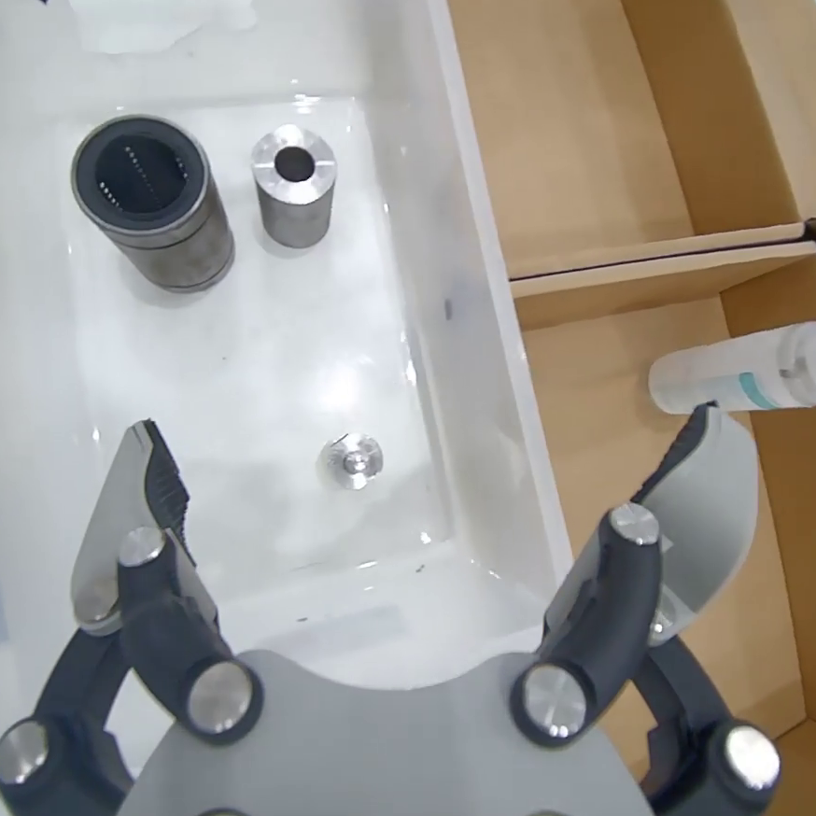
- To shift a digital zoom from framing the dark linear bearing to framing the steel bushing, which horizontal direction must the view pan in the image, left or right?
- Right.
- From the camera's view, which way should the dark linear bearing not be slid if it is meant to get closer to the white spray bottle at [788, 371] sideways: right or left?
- Left.
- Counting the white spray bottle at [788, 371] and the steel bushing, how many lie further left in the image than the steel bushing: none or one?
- None.
